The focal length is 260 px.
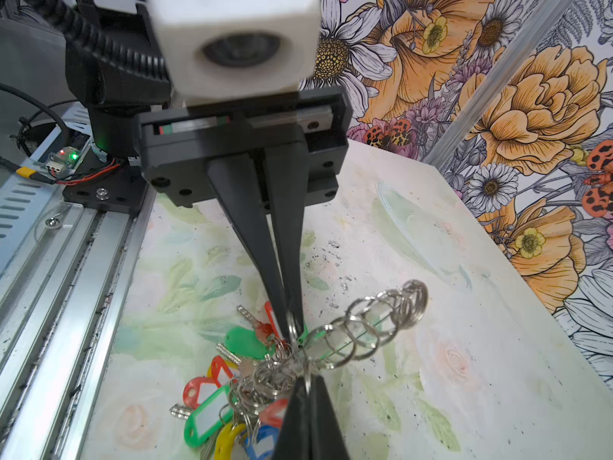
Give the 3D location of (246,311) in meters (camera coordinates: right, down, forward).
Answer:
(-0.063, 0.080, 0.267)

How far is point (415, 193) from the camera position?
0.621 m

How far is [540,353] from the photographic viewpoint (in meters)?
0.406

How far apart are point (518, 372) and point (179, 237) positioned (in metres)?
0.492

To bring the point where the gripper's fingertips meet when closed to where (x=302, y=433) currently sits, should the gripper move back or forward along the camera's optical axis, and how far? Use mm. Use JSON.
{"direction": "back", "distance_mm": 29}

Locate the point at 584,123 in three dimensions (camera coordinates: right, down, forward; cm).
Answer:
(56.7, -20.4, 53.2)

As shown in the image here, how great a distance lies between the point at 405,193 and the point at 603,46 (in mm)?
451

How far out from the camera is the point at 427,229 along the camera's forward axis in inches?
20.97

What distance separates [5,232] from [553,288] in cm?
85.4

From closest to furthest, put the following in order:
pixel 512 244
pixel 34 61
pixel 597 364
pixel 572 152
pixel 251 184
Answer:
1. pixel 251 184
2. pixel 34 61
3. pixel 597 364
4. pixel 572 152
5. pixel 512 244

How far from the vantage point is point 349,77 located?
640mm

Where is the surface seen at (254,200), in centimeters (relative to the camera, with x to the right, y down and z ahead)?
(-2.2, -1.2, 11.2)

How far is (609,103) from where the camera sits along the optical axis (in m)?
0.504

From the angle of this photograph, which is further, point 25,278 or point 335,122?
point 25,278

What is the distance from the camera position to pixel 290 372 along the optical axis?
10.8 cm

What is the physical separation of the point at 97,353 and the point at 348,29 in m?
0.671

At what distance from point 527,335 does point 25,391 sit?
624 millimetres

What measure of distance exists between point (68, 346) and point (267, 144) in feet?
0.740

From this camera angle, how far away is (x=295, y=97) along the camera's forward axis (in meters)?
0.125

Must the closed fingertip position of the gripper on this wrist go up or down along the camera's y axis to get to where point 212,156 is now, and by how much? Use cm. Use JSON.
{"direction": "up", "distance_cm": 8.4}

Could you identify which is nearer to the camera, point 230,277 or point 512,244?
point 230,277

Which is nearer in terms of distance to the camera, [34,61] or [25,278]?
[25,278]

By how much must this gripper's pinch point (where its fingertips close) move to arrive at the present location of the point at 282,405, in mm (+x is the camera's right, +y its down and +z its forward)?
(-10, 18, 19)

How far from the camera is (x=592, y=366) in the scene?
462 mm

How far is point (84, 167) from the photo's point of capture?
11.98 inches

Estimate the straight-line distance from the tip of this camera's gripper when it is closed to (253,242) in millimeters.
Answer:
59

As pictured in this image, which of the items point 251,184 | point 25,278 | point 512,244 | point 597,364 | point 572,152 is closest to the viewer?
point 251,184
